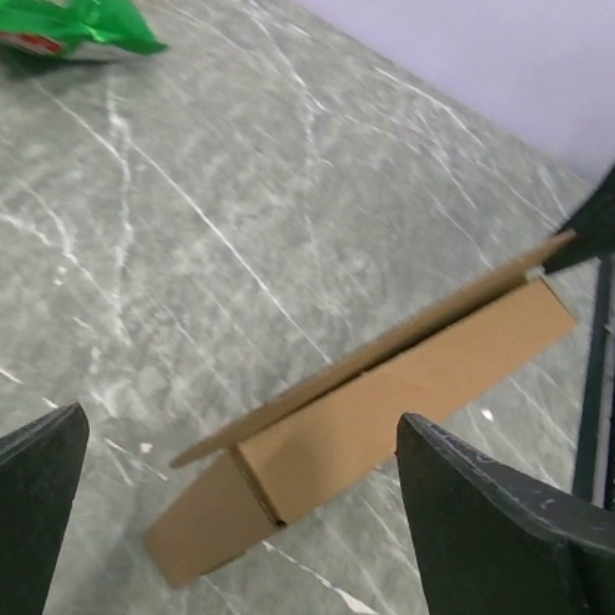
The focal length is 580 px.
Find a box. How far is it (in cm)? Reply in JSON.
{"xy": [303, 448], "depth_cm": 19.0}
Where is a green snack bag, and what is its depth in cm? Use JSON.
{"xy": [97, 30], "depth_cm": 44.7}
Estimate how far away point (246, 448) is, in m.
0.184
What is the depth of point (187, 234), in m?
0.413
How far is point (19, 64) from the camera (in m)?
0.460
